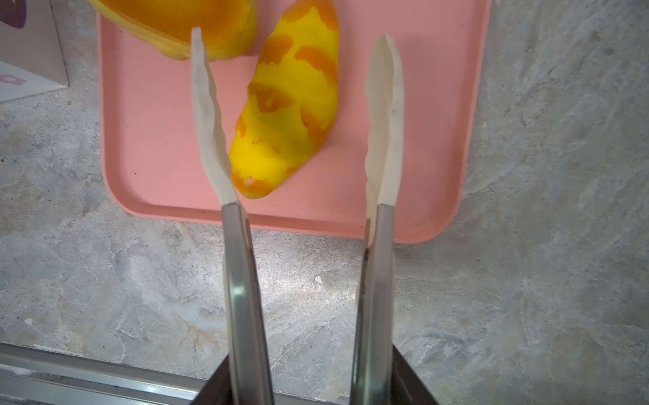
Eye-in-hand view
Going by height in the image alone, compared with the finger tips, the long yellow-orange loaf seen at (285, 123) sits higher.
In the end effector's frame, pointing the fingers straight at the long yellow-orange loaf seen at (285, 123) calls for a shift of 0.015 m to the left and 0.074 m up.
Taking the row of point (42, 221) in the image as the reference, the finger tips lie below it.
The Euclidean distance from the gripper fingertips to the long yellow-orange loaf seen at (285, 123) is 0.114 m.
